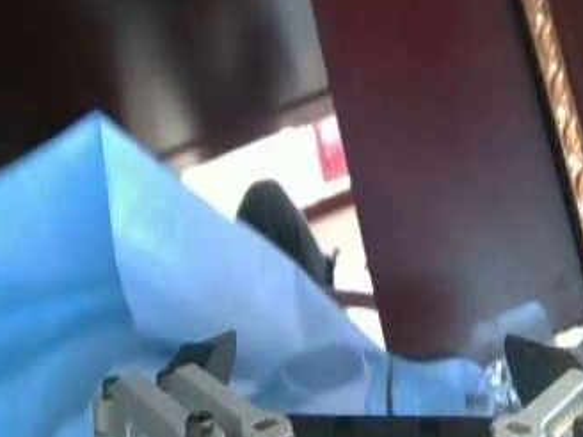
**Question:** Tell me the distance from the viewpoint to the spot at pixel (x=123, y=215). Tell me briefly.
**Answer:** 0.330 m.

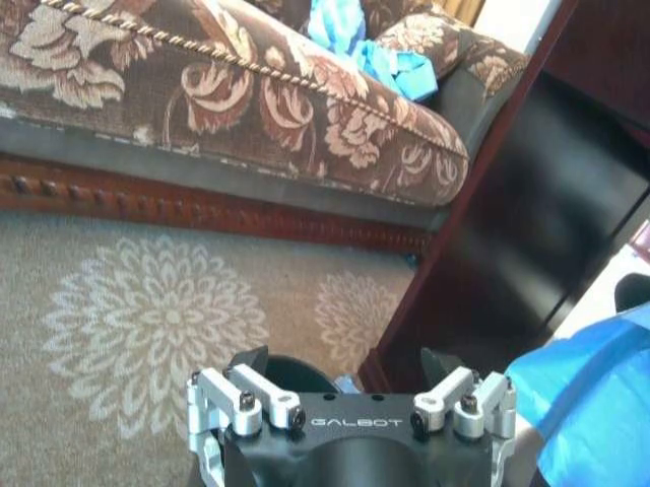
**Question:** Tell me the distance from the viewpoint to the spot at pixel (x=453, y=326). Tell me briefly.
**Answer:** 0.925 m.

